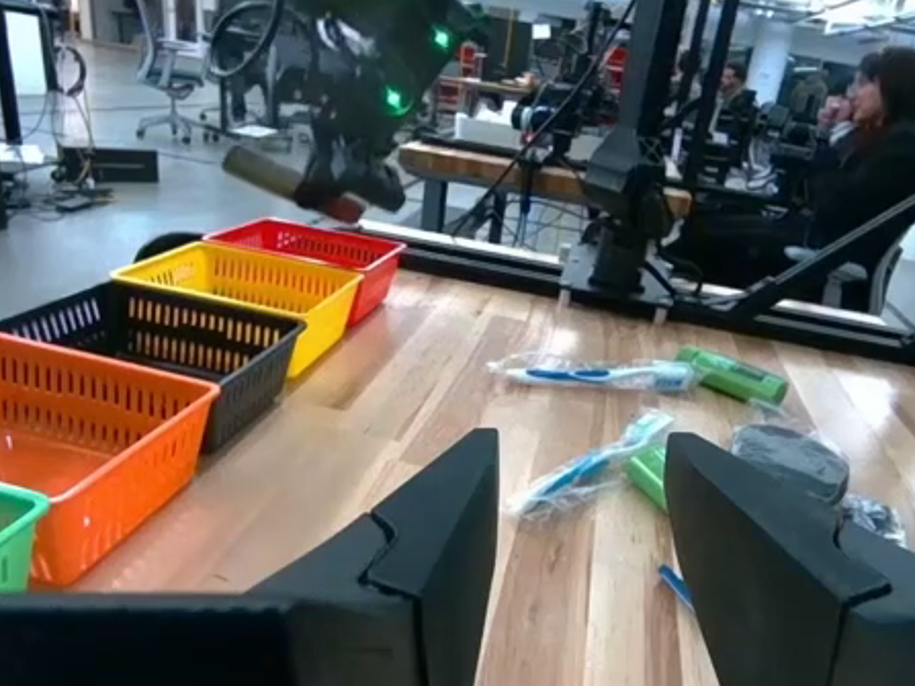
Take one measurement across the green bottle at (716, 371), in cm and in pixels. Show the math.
Actual span ≈ 9.9 cm
Endpoints: (676, 357), (784, 396)
Span in the image = √((784 − 676)² + (396 − 357)²) = 115 px
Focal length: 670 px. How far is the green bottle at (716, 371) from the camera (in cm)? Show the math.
Depth = focal length × actual span ÷ span in the image = 670 × 9.9 ÷ 115 = 57.7 cm
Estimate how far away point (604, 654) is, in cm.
30.0
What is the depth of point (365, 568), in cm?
6.3
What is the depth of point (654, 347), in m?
0.669
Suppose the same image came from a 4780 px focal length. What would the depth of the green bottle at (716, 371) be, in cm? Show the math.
Depth = focal length × actual span ÷ span in the image = 4780 × 9.9 ÷ 115 = 411.5 cm
